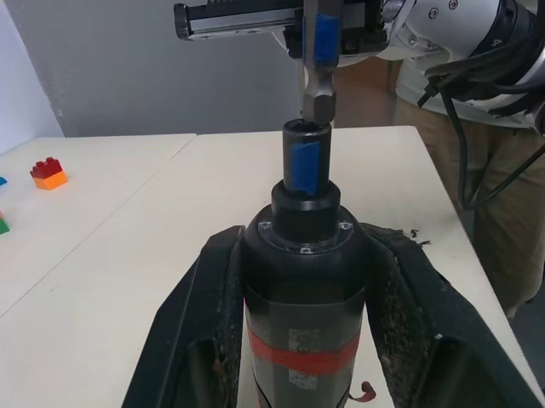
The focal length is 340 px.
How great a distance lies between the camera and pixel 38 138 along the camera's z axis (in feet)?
2.364

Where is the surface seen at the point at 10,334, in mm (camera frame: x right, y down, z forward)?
(-211, 104, 265)

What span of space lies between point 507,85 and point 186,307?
24.2 cm

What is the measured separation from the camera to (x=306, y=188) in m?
0.075

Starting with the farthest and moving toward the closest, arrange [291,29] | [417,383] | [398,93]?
[398,93], [291,29], [417,383]

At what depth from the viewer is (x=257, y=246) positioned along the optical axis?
80 mm

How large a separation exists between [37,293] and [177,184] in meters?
0.206

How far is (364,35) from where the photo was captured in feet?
0.324

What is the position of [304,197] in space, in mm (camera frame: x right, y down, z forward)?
(7, -2, 75)

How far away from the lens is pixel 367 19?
3.77 inches

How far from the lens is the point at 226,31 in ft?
0.331

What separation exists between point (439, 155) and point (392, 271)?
2.523ft

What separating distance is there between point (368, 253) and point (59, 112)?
2.910 ft

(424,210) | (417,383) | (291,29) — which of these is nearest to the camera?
(417,383)

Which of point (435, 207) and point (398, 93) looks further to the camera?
point (398, 93)

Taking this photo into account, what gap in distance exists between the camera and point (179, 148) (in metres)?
0.565

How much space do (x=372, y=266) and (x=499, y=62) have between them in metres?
0.191

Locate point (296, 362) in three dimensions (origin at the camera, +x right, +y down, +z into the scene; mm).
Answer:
(6, 41, 86)

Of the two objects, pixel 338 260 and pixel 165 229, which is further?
pixel 165 229

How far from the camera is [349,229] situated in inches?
3.18

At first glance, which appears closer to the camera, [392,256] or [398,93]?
[392,256]

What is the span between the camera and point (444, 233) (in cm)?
31.4
